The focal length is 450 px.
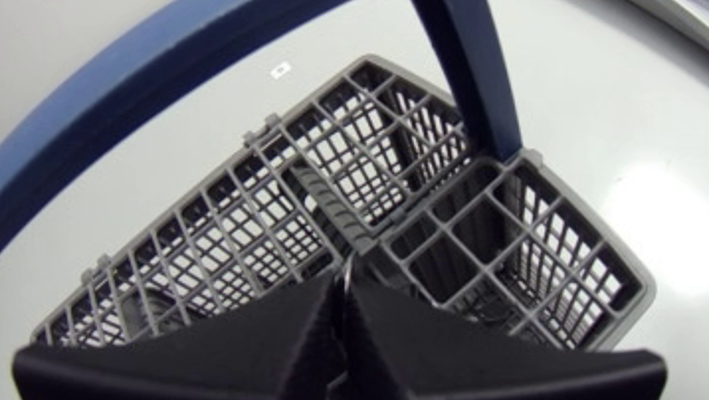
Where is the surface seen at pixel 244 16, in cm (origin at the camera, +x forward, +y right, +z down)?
(6.1, -1.6, -2.7)

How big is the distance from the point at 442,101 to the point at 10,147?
5.37 inches

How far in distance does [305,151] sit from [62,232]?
0.356 m

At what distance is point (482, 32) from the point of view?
93 millimetres

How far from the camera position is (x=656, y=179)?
23.2 cm

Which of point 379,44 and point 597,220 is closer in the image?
point 597,220

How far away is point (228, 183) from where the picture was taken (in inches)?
6.96

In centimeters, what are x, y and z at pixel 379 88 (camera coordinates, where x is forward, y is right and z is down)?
(17.7, 1.0, -4.5)

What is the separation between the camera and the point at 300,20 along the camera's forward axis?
0.217 ft

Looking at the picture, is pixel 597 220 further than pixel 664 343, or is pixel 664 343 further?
pixel 664 343

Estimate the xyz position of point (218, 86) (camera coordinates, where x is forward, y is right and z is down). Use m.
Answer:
(0.410, -0.131, -0.109)

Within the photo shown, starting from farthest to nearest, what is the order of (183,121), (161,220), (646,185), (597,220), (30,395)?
(183,121)
(646,185)
(161,220)
(597,220)
(30,395)

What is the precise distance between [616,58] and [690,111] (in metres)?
0.070

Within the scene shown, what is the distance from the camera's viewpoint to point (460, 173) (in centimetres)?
14.0

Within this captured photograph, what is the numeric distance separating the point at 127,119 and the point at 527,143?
0.859 ft

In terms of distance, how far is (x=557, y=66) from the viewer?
0.970 feet

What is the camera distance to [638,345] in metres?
0.195

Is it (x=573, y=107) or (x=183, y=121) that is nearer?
(x=573, y=107)

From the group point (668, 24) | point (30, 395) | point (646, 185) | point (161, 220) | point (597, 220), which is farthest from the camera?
point (668, 24)

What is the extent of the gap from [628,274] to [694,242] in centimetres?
15.3

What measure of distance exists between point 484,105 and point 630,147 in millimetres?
196

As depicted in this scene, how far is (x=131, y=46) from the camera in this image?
2.40 inches

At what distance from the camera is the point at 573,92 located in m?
0.281
